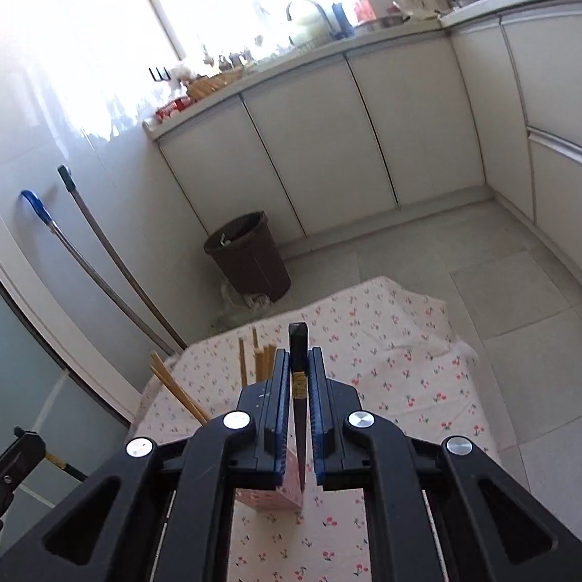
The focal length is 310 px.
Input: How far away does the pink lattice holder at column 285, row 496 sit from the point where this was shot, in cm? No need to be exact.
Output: About 30 centimetres.
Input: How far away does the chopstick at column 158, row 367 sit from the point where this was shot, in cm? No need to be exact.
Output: About 33 centimetres.
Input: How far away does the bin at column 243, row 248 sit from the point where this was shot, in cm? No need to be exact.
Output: About 103 centimetres.
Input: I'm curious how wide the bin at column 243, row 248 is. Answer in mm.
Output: About 216 millimetres.
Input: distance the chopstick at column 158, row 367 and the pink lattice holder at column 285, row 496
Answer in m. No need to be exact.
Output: About 0.21 metres.
